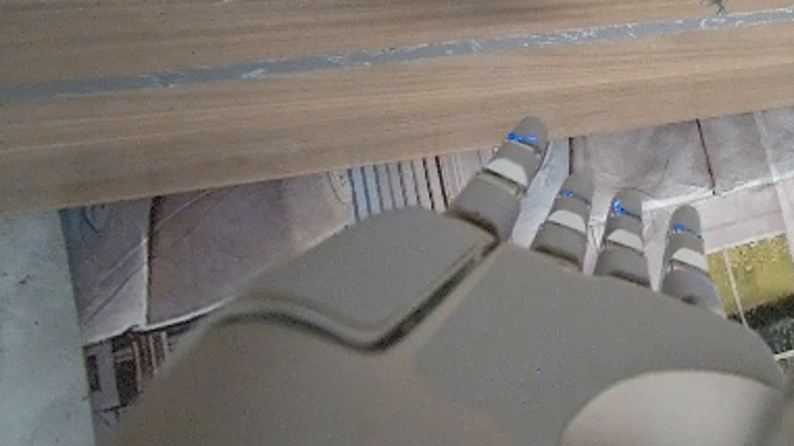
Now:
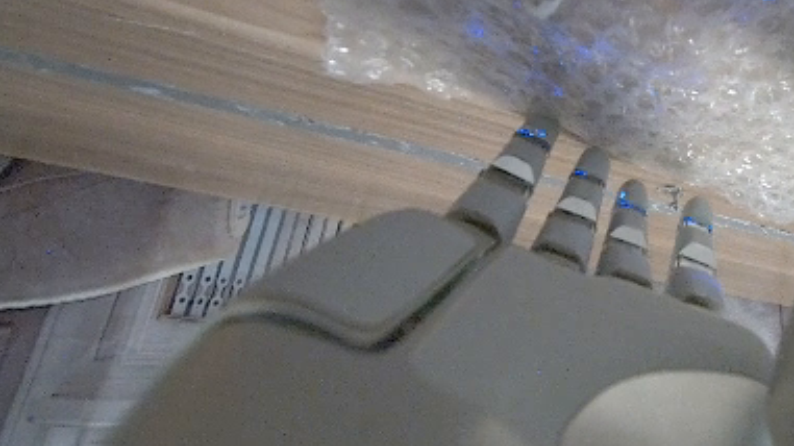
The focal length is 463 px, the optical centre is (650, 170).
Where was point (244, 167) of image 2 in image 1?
[340, 128]
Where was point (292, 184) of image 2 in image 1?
[381, 131]
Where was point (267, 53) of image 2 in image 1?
out of view
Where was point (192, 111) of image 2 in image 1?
[293, 81]
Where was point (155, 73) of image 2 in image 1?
[261, 50]
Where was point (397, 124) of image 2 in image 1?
[465, 22]
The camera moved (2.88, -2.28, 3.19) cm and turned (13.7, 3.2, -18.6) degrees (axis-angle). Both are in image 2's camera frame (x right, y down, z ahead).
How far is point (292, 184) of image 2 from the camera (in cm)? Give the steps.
Same point in image 1: (381, 131)
Lens distortion: small
Corrected for the turn = (381, 131) rotated by (-13.7, -3.2, 18.6) degrees = (359, 151)
Shift in x = 359 − 292 = 67 px
Pixels from centre = 359 − 650 = -291 px
Depth = (focal length × move right − pixels from centre × move ahead) / shift = (463 × 2.88 − (-291) × 3.19) / 67 = (1333.44 − (-928.29)) / 67 = 2261.73 / 67 = 33.8 cm
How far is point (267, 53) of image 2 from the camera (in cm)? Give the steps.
Same point in image 1: out of view, so can't triangulate
Depth ≈ 17.5 cm
